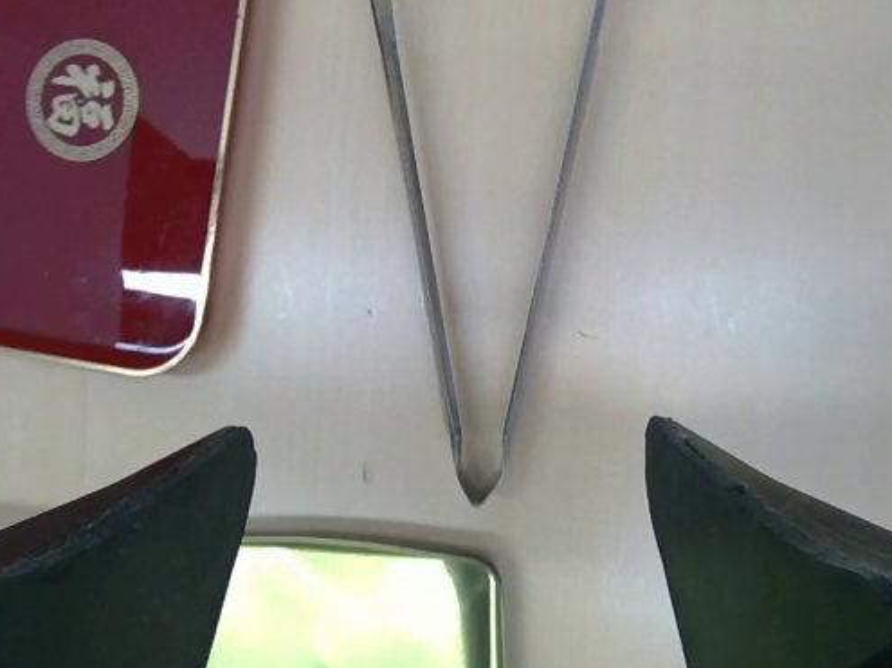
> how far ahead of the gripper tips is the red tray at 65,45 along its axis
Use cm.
24.1 cm.
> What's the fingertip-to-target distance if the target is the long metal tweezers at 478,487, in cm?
17.0 cm.
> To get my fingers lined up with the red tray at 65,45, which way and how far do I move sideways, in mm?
Left 184 mm.
